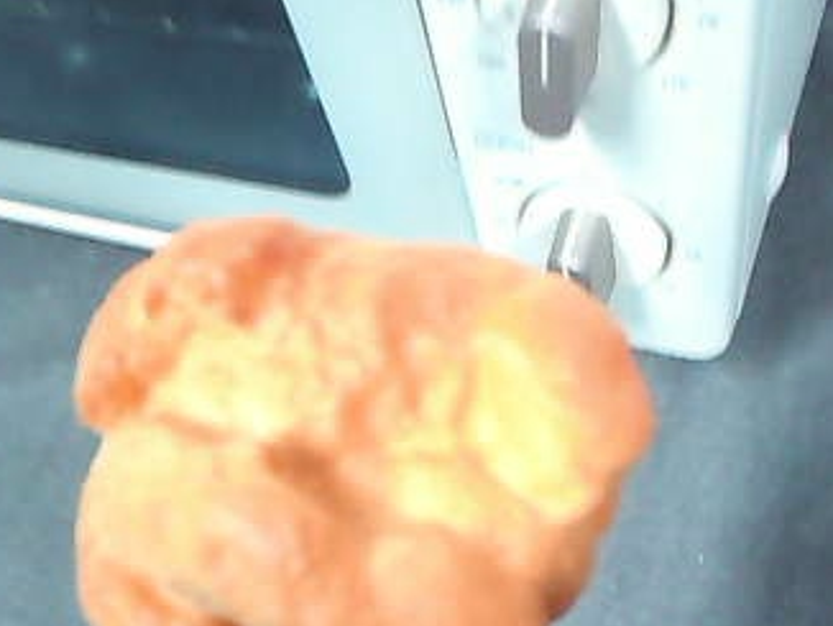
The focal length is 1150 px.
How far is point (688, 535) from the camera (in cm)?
31.8
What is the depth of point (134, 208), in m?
0.38
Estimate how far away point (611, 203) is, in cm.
26.3
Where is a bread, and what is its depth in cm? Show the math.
Position in the image: (371, 443)
Edges: (81, 592), (574, 597)
Size in the image = sqrt((574 - 81)**2 + (597 - 592)**2) = 493 px
True size ~ 4.1 cm
Depth = focal length * true size / size in the image = 1150 * 4.1 / 493 = 9.6 cm
